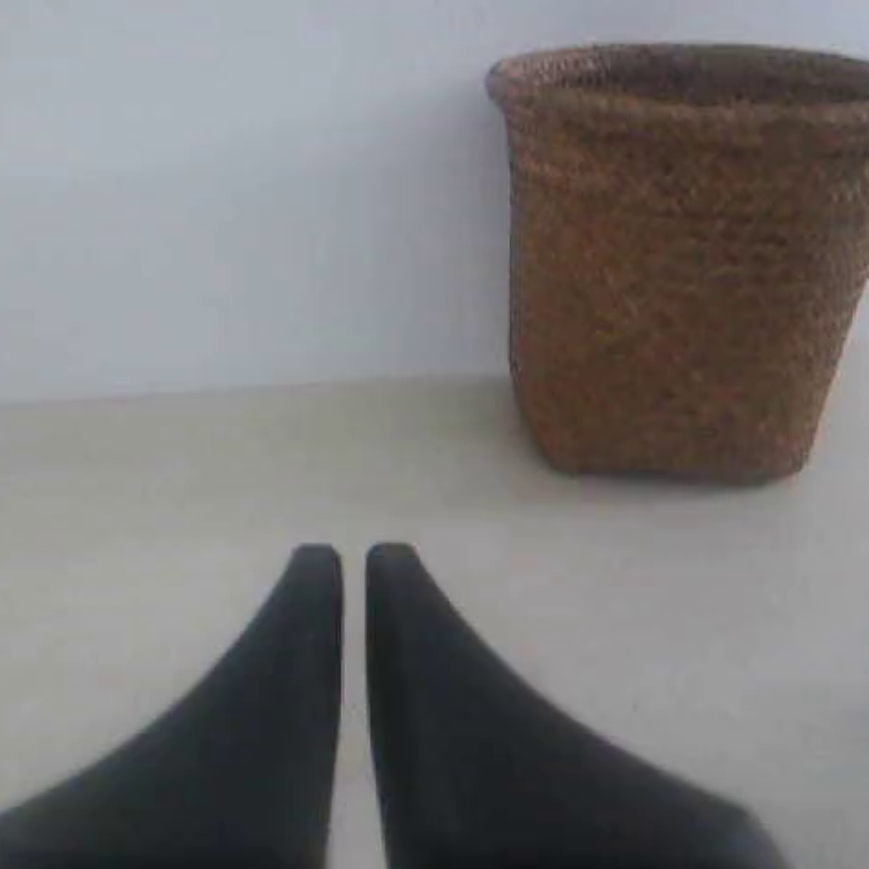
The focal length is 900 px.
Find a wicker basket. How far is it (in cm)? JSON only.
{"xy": [704, 191], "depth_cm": 45.4}
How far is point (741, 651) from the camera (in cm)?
42.7
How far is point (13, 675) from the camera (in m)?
0.413
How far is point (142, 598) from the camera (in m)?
0.462
